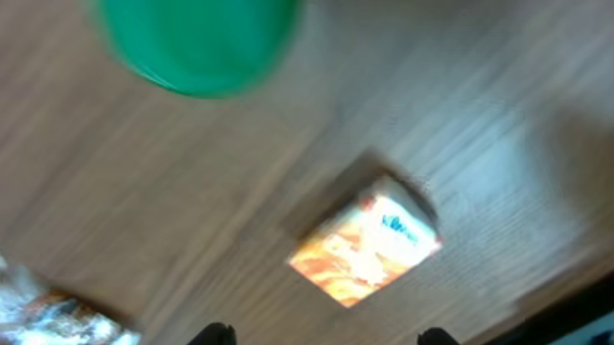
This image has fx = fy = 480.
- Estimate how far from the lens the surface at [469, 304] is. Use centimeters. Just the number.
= 32.1
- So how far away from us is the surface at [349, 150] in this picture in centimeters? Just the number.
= 27.1
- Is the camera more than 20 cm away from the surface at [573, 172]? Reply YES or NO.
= YES
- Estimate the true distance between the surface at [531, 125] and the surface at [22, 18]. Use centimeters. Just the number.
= 27.1
